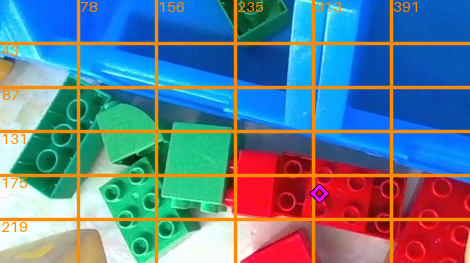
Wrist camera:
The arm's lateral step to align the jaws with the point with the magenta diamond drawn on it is 0.8 inches right.
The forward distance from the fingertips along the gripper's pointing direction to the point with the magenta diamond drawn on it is 4.1 inches.
